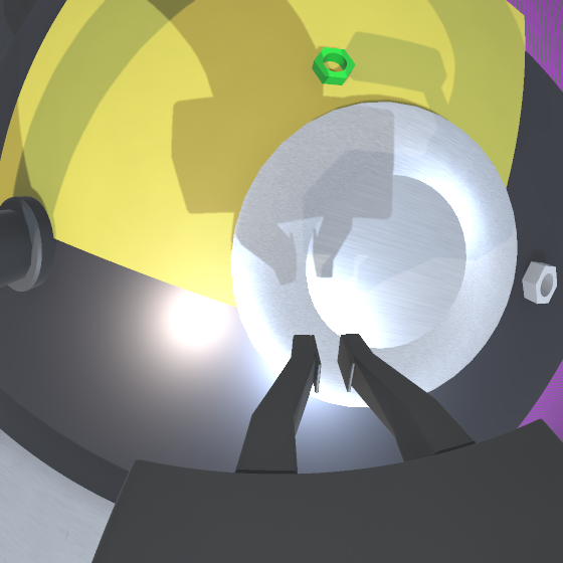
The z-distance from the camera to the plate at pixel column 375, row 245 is 193 millimetres.
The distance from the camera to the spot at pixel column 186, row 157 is 178 millimetres.
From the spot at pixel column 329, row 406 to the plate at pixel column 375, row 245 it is 149 millimetres.
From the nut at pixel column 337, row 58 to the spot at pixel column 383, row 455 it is 382 millimetres.
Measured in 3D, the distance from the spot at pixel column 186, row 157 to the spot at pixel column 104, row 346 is 181 millimetres.
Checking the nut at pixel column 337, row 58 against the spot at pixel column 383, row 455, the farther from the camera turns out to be the spot at pixel column 383, row 455.
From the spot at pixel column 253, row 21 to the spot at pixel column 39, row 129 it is 212 millimetres.
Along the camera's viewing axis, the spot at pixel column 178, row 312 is 209 millimetres out.
